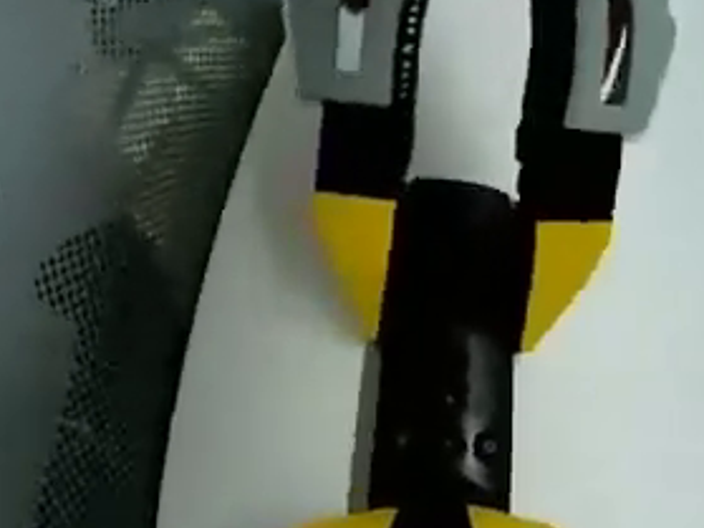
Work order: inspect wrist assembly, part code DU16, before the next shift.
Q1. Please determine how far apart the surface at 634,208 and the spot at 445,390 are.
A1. Around 10.8 centimeters, point to point.

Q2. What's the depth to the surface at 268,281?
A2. The surface at 268,281 sits about 17.4 centimeters away.

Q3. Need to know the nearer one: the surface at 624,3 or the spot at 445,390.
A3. Pretty sure it's the surface at 624,3.

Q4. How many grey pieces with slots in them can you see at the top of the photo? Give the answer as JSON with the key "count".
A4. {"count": 2}

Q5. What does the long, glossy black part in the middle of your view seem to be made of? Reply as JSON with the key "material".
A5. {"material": "plastic"}

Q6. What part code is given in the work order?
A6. DU16

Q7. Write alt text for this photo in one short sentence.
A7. Black and yellow gripper parts seen over a pale surface, with a dark, mesh-patterned area on the left.

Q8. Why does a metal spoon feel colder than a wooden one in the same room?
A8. Metal conducts heat away from your hand faster than wood does.

